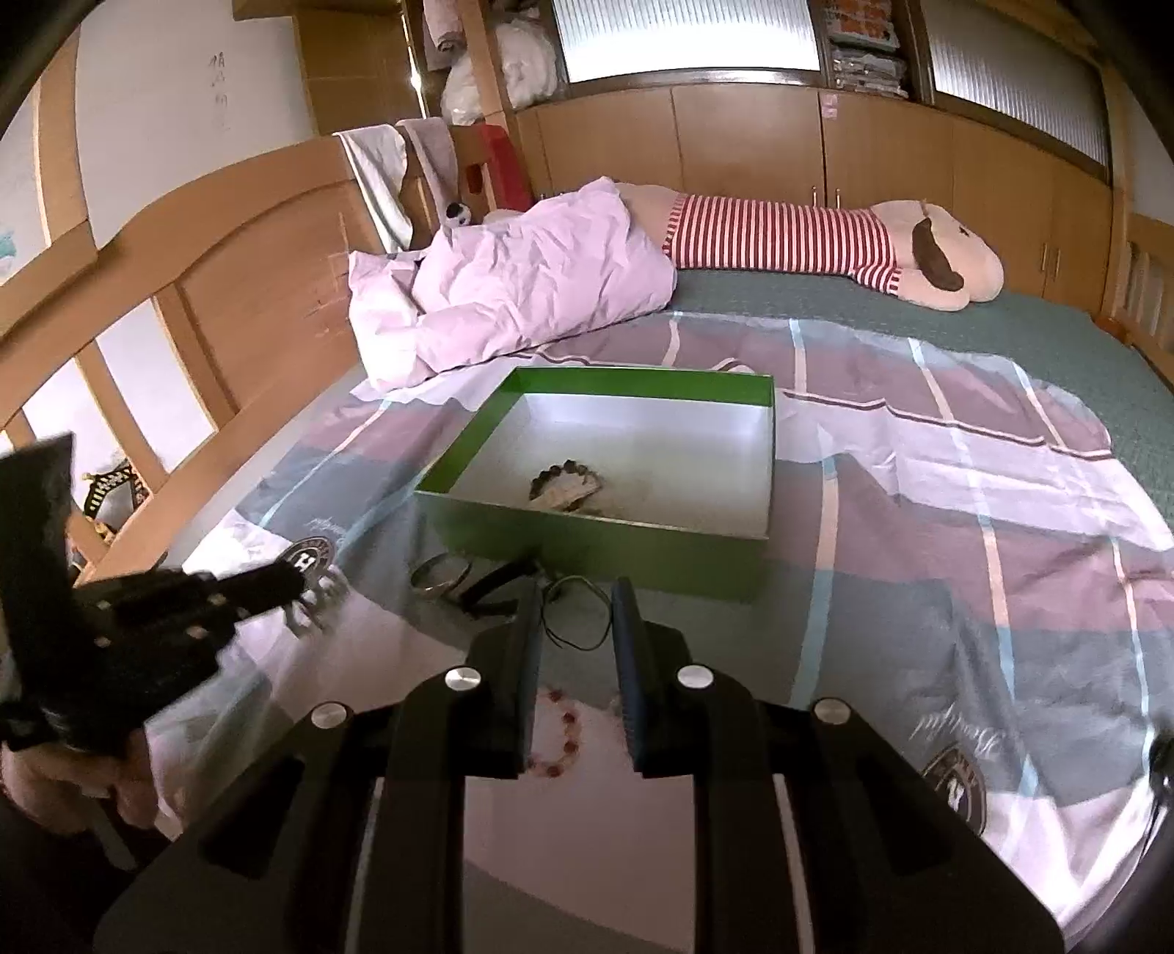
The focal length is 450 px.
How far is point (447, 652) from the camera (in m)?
0.31
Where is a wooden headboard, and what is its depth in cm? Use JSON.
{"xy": [238, 256], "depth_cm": 46.6}
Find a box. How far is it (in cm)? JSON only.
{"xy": [679, 445], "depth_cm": 45.1}
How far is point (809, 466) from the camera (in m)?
0.40
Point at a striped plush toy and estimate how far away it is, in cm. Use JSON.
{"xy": [915, 253], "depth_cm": 65.2}
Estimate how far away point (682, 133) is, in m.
0.90
